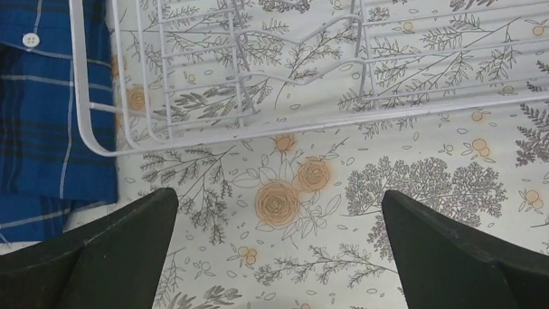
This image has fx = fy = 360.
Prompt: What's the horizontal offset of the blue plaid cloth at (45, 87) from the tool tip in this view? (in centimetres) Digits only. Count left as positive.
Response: 20.4

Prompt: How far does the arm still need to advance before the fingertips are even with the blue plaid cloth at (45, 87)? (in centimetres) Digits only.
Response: 15.4

